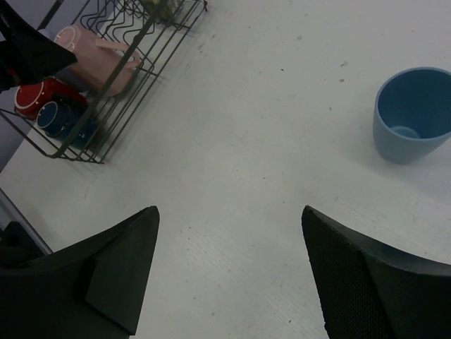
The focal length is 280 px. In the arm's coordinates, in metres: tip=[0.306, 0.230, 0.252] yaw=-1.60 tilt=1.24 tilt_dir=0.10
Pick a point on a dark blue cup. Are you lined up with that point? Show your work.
Dark blue cup: at (412, 109)
Going straight down, the gripper lands at: (294, 245)
Gap right in the picture ≈ 0.153 m
Gap up in the picture ≈ 0.145 m
Picture right, in the arm's axes = (cos(yaw), sin(yaw)) = (cos(-1.60), sin(-1.60)) = (-0.029, -1.000)
Picture up, in the arm's axes = (-sin(yaw), cos(yaw)) = (1.000, -0.029)
Move = gap right × picture right + gap up × picture up = 0.153 × (-0.029, -1.000) + 0.145 × (1.000, -0.029) = (0.141, -0.157) m
New position = tip + move = (0.306, 0.230) + (0.141, -0.157) = (0.447, 0.073) m
Distance to move = √(0.141² + (-0.157)²) = 0.211 m
Lined up (within 0.02 m)? 0.211 ≥ 0.02, so no
